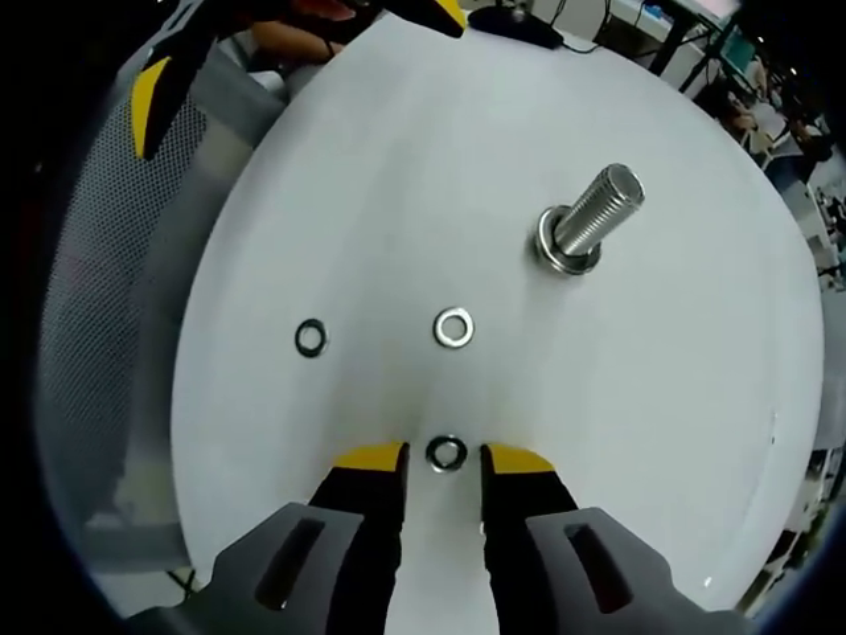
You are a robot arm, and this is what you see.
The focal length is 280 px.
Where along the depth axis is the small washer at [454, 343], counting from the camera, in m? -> approx. 0.128 m
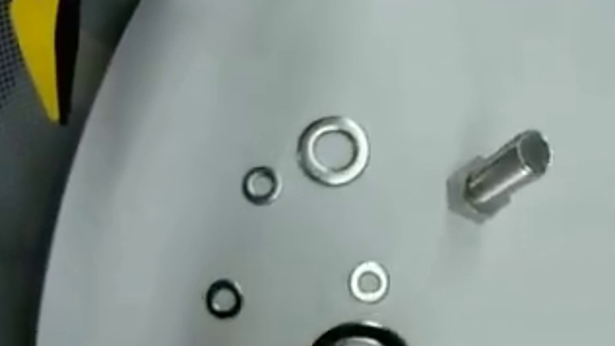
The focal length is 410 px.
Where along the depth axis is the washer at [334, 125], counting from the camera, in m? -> approx. 0.212 m
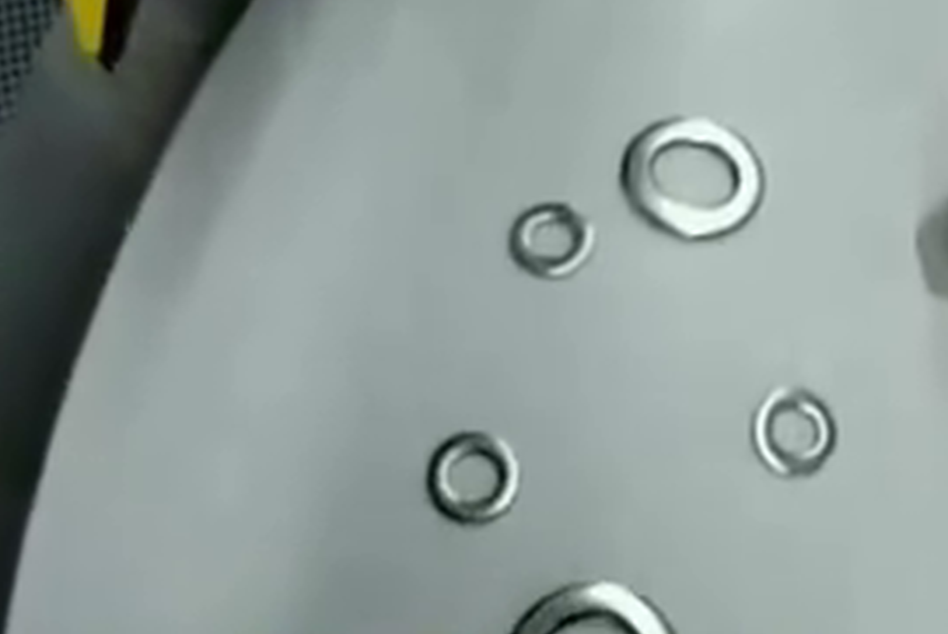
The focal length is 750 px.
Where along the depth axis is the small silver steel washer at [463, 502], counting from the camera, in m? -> approx. 0.151 m
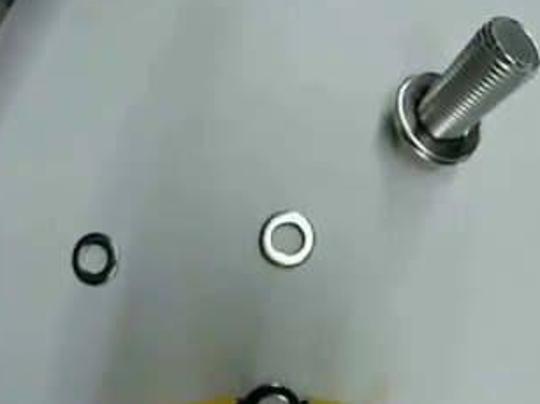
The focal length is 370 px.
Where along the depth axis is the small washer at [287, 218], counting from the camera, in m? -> approx. 0.129 m
